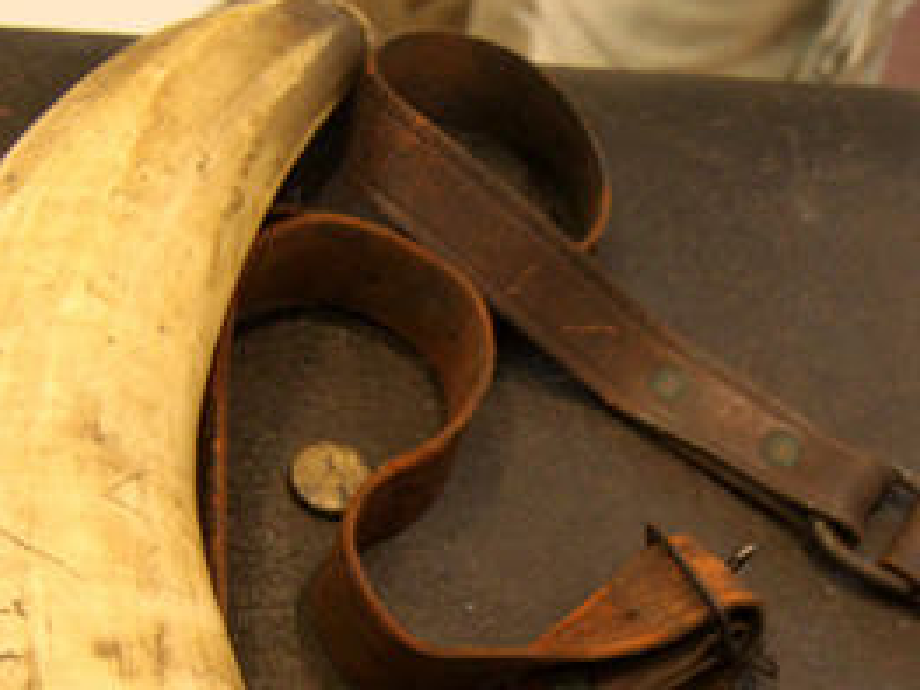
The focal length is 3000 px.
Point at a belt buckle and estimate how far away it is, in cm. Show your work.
Position in the image: (855, 551)
Endpoints: (851, 572), (911, 474)
Apparent size = sqrt((911 - 851)**2 + (572 - 474)**2) = 115 px
Real size ~ 2.9 cm
Distance = focal length * real size / apparent size = 3000 * 2.9 / 115 = 75.7 cm
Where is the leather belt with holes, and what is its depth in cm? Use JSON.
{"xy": [634, 373], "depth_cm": 77.5}
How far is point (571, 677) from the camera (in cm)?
71.0
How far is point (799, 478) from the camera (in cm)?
76.6
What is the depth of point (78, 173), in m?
0.692
